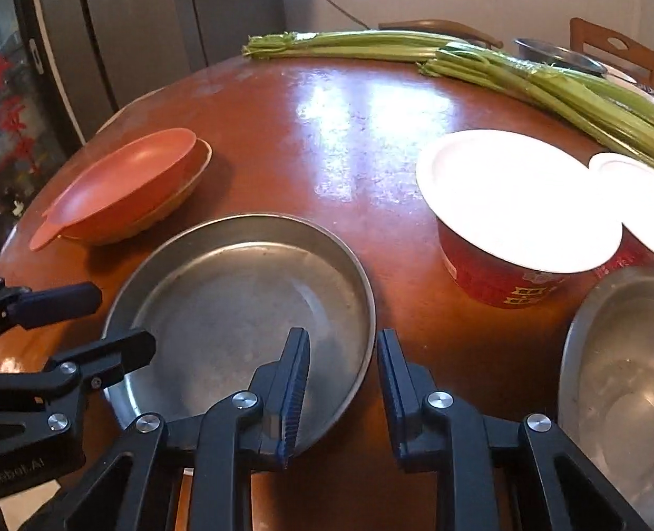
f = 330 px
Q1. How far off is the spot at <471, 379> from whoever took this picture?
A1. Roughly 12.9 centimetres.

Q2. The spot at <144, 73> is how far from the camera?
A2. Roughly 81.3 centimetres.

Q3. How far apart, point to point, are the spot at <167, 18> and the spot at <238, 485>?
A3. Roughly 104.2 centimetres.

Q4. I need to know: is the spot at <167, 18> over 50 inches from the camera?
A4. Nope.

